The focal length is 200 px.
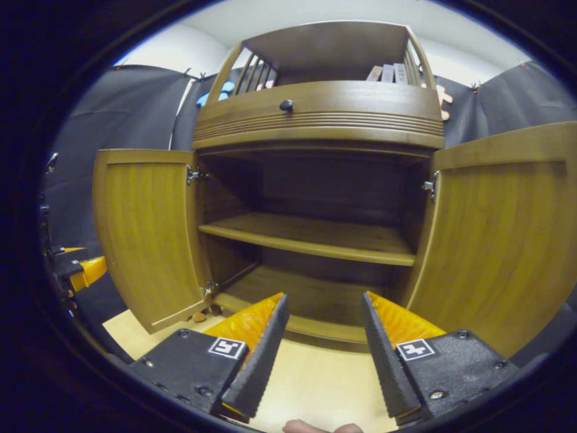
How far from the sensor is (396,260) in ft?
0.936

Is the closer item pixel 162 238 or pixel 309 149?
pixel 309 149

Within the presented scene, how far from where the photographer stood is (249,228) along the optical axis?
1.532ft

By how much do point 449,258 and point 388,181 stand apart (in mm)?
429

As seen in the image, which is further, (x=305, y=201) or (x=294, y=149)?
(x=305, y=201)

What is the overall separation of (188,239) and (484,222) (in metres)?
0.563

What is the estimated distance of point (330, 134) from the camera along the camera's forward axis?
0.920ft

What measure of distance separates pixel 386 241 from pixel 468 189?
0.263 meters

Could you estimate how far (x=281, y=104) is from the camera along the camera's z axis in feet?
0.954

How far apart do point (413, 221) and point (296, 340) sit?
533 millimetres

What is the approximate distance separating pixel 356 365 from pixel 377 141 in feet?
2.103

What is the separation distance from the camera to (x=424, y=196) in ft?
0.911

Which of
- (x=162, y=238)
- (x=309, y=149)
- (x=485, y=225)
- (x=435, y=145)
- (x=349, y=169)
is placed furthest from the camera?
(x=349, y=169)

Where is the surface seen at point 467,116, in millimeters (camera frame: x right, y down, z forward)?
(870, -617, 525)

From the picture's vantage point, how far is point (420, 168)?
317mm

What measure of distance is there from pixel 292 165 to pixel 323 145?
366 millimetres

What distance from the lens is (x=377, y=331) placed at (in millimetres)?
82

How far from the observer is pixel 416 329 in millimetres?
72

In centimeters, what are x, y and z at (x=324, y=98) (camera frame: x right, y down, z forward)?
(5.1, -23.6, 27.8)

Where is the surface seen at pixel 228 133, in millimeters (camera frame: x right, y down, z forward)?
(-135, -198, 364)

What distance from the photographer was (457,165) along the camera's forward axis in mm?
160

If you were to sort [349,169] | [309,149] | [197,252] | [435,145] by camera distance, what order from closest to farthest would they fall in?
[435,145] → [309,149] → [197,252] → [349,169]
